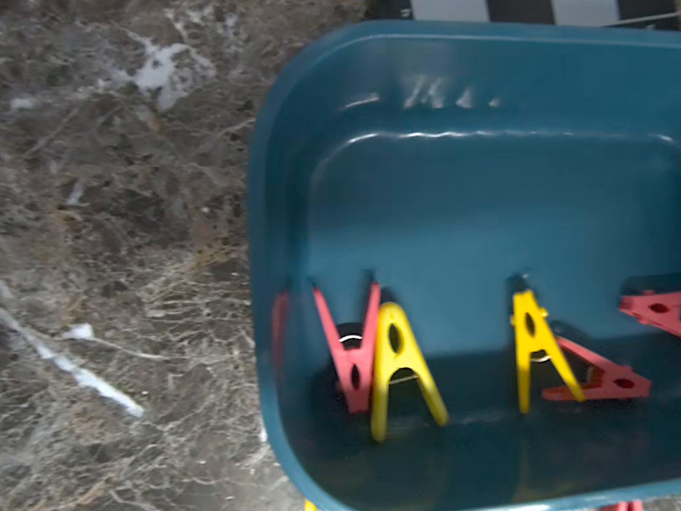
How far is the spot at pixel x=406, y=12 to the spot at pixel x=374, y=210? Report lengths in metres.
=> 0.080 meters.
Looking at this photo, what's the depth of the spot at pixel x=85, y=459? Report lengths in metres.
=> 0.215 meters.
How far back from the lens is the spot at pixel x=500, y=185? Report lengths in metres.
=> 0.218 meters.
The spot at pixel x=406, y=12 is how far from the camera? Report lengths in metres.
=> 0.197 meters.
